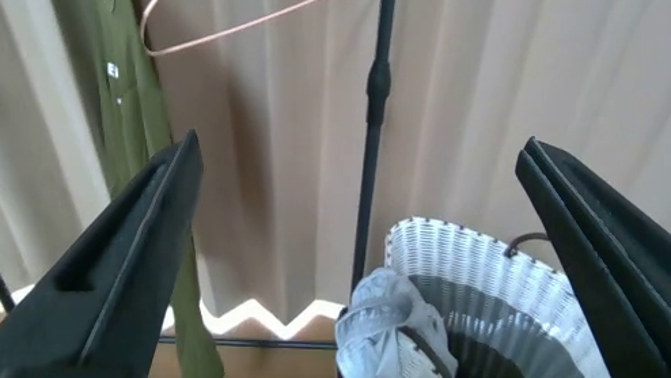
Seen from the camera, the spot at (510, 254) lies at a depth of 84.7 cm.
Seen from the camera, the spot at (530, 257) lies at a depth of 81.9 cm.
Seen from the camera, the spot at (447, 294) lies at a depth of 98.0 cm.
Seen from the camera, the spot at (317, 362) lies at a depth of 105.7 cm.
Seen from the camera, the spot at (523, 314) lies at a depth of 85.8 cm.
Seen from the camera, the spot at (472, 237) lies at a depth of 89.4 cm.
